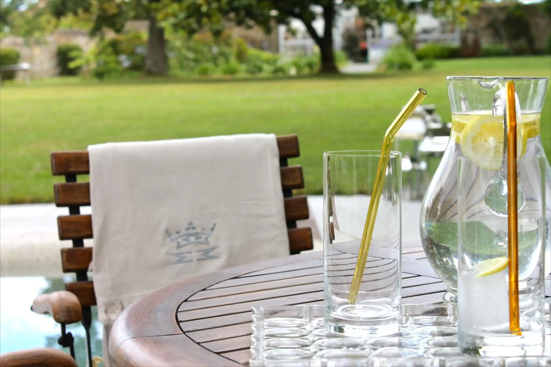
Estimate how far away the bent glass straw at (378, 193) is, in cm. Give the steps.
Endpoints: (421, 87), (348, 303)
Actual size: about 19.2 cm
Size in the image = sqrt((421 - 348)^2 + (303 - 87)^2) = 228 px
Focal length: about 1470 px
Depth = focal length * actual size / size in the image = 1470 * 19.2 / 228 = 123.8 cm
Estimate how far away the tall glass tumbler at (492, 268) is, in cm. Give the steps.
Endpoints: (522, 157), (522, 355)
Actual size: about 15.9 cm
Size in the image = 355 - 157 = 198 px
Depth = focal length * actual size / size in the image = 1470 * 15.9 / 198 = 118.0 cm
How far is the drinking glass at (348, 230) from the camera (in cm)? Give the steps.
Endpoints: (362, 150), (362, 337)
Actual size: about 15.8 cm
Size in the image = 337 - 150 = 187 px
Depth = focal length * actual size / size in the image = 1470 * 15.8 / 187 = 124.2 cm
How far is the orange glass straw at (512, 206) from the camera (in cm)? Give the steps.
Endpoints: (511, 80), (514, 334)
Actual size: about 20.2 cm
Size in the image = sqrt((514 - 511)^2 + (334 - 80)^2) = 254 px
Depth = focal length * actual size / size in the image = 1470 * 20.2 / 254 = 116.9 cm
